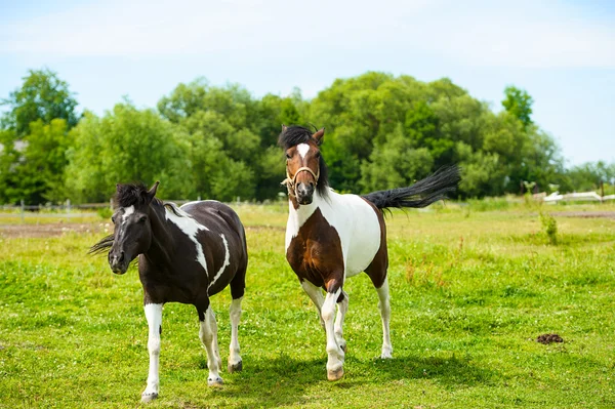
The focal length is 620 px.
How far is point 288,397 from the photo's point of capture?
630 cm

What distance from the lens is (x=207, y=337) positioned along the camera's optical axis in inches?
268

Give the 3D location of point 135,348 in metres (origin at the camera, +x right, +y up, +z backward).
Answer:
(-2.37, -1.98, -8.61)

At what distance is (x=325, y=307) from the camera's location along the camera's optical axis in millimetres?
6828

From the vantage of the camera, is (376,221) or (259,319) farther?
(259,319)

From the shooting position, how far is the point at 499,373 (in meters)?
7.05

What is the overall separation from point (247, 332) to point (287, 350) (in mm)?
1066

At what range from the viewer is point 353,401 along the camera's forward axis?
6027 millimetres

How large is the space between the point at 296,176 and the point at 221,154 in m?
57.8

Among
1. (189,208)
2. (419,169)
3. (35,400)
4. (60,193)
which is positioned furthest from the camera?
(419,169)

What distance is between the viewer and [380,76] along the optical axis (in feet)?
259

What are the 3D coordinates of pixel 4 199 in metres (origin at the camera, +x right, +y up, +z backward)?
(-26.18, 0.44, -53.84)

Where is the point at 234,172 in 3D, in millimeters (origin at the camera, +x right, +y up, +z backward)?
(-7485, 3245, -63625)

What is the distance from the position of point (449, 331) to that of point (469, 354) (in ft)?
4.85

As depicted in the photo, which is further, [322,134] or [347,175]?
[347,175]

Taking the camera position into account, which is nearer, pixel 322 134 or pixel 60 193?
pixel 322 134

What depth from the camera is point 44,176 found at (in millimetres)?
54938

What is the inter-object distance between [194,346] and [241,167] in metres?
55.6

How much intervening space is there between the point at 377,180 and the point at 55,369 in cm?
5824

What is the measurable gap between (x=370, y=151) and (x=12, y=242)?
181 ft

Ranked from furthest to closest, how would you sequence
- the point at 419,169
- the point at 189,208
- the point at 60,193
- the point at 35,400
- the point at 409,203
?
the point at 419,169, the point at 60,193, the point at 409,203, the point at 189,208, the point at 35,400

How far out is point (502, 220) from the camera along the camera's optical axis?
90.3 feet

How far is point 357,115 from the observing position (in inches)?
2751
